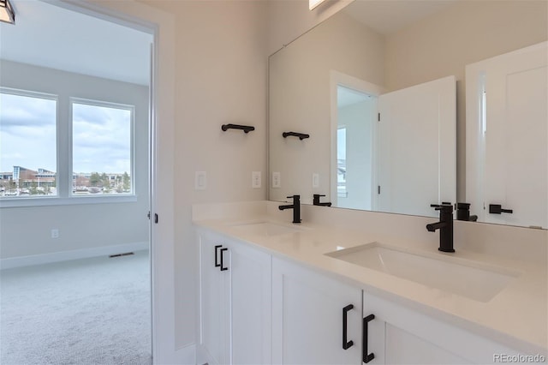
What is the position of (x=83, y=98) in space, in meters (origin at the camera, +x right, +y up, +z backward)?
(-2.78, 1.22, -3.91)

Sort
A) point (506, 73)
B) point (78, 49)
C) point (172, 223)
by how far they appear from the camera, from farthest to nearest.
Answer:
point (78, 49) > point (172, 223) > point (506, 73)

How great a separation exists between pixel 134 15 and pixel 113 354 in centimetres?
209

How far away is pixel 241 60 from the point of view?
75.0 inches

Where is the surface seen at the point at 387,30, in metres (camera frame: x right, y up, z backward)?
(0.56, 0.75, -1.33)

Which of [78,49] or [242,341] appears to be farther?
[78,49]

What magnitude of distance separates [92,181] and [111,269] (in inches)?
57.3

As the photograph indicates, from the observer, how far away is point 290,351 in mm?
943

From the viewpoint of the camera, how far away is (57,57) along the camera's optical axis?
3332 millimetres

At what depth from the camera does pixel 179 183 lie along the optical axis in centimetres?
163

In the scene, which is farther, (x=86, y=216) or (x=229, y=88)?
(x=86, y=216)

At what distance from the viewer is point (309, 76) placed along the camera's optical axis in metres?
1.82

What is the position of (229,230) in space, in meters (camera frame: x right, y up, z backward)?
(-0.23, -0.25, -1.38)

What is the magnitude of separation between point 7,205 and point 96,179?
3.37 ft

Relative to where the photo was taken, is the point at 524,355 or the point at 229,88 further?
the point at 229,88

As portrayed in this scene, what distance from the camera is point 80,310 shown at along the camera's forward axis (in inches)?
92.7

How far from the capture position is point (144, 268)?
3.49m

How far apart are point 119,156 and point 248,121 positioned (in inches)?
128

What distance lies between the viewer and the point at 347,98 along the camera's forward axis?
4.96ft

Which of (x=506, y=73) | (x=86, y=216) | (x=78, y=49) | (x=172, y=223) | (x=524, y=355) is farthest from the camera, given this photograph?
(x=86, y=216)

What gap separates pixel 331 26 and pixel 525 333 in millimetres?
1638

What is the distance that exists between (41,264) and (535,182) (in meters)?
5.03

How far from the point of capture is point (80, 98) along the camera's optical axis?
389cm
